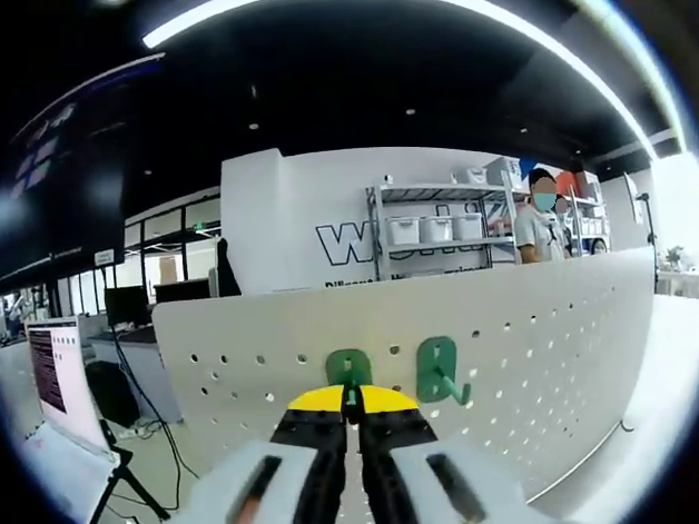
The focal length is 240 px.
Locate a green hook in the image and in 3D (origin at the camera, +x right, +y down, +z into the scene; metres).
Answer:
(348, 368), at (0.000, 0.059, 0.121)

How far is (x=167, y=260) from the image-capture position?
10.178ft

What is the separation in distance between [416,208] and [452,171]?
77.9 cm

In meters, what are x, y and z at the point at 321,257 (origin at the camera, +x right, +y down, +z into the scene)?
(-0.322, -0.051, 2.659)

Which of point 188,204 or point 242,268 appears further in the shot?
point 188,204

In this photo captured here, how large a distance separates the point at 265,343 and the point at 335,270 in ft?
8.359

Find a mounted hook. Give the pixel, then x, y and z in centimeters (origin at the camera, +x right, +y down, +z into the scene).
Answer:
(440, 371), at (5.3, 6.2, 11.8)

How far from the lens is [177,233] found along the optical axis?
3.090 metres

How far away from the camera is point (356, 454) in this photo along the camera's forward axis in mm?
121

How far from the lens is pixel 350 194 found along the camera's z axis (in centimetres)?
269.5

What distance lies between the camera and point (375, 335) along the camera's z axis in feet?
0.400

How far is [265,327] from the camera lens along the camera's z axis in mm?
122

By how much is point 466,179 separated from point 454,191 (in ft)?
0.782

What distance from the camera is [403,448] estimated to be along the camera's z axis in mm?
50

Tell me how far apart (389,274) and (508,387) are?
2.065 metres

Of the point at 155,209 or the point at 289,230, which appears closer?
the point at 289,230

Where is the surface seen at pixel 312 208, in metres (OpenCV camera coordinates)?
(-0.433, -0.624, 2.672)

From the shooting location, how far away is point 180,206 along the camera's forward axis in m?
3.031

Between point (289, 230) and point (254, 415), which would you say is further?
point (289, 230)
